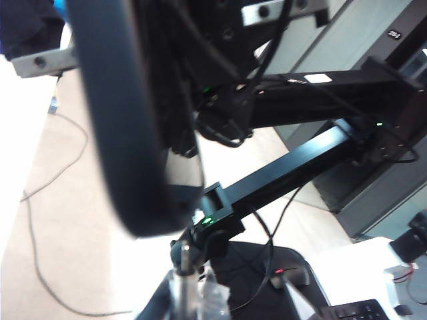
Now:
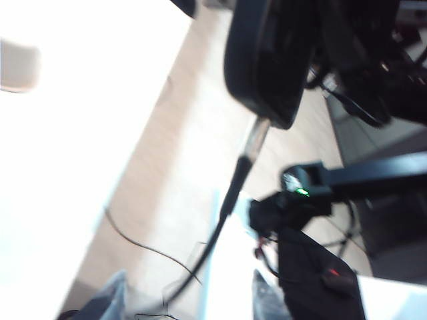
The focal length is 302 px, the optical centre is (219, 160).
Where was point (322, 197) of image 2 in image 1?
[227, 219]
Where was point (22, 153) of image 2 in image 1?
out of view
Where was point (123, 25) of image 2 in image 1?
out of view
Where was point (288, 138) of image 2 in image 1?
hidden
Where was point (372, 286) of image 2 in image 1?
[325, 262]
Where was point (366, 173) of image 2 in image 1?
[258, 180]
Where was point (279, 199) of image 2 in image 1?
[191, 234]
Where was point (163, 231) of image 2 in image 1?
[126, 284]
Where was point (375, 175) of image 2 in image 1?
[265, 178]
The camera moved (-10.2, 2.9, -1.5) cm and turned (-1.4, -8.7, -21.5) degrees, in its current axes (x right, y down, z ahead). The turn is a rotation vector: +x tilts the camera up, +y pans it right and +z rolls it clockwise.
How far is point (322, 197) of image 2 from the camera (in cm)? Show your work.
Same point in image 1: (227, 219)
Lens distortion: small
With the camera's turn undone = (227, 219) rotated by (1.4, 8.7, 21.5) degrees = (251, 219)
Shift in x = 251 − 322 = -71 px
Pixels from centre = 251 − 219 = 32 px
Depth = (focal length × move right − pixels from centre × move ahead) ÷ shift = (302 × (-10.2) − 32 × (-1.5)) ÷ (-71) = (-3080.4 − (-48)) ÷ (-71) = -3032.4 ÷ (-71) = 42.7 cm
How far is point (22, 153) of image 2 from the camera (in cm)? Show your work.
Same point in image 1: out of view, so can't triangulate
Depth by eye ≈ 29.4 cm
